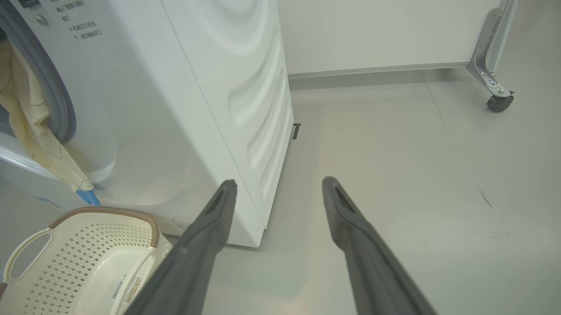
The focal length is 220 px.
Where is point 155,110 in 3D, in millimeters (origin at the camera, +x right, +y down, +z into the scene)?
(-120, -44, 205)

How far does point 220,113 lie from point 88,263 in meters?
0.51

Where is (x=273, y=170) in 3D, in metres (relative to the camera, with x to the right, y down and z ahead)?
(-0.016, 0.033, 0.511)

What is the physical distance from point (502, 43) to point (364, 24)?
428 mm

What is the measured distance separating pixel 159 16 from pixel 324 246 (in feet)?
1.47

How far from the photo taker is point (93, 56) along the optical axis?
171 mm

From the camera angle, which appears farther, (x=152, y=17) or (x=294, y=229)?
(x=294, y=229)

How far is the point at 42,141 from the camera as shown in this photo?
0.932ft

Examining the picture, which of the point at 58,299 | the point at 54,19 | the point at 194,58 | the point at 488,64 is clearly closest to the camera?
the point at 54,19

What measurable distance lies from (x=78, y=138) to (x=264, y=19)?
368mm

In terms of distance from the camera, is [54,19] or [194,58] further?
[194,58]

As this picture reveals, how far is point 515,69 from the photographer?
72.1 centimetres

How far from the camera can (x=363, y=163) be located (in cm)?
57.1

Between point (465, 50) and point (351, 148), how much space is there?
1.578 ft

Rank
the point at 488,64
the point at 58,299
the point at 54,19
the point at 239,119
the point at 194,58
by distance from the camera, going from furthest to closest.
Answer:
1. the point at 488,64
2. the point at 58,299
3. the point at 239,119
4. the point at 194,58
5. the point at 54,19

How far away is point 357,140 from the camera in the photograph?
2.074 ft

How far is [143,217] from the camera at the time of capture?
39.2 cm

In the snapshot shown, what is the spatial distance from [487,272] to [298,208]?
1.205ft

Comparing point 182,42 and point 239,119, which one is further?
point 239,119

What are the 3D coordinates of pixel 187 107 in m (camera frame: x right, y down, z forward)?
(-0.096, -0.051, 0.221)

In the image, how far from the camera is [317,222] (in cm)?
48.0

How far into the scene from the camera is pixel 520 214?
41.3 centimetres

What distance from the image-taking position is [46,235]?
1.365 feet
